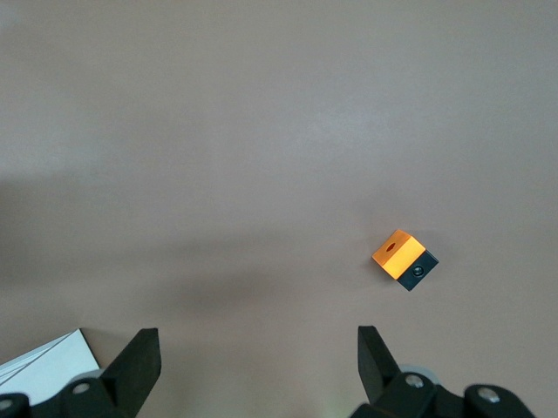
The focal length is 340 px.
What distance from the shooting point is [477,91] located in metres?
0.59

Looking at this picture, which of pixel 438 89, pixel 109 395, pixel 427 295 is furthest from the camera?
pixel 427 295

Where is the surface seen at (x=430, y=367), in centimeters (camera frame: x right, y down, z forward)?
(29.2, 30.9, 65.4)

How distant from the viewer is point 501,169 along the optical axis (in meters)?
0.60

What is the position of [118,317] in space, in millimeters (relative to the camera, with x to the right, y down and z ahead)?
(-320, 210, 657)

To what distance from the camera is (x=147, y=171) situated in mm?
624

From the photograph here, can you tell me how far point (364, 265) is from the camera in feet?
2.08

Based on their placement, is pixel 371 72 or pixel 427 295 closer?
pixel 371 72

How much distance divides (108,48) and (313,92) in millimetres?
376

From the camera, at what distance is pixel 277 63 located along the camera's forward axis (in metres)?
0.59

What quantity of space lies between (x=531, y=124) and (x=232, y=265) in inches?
23.48

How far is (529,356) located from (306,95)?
0.66 m

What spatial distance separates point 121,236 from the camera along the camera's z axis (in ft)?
2.10

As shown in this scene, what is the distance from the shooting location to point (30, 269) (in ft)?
2.14

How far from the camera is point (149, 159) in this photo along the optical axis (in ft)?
2.04

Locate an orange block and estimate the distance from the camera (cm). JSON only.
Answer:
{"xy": [398, 250], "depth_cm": 55.5}

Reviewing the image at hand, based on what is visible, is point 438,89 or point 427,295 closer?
point 438,89

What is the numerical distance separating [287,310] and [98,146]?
468mm
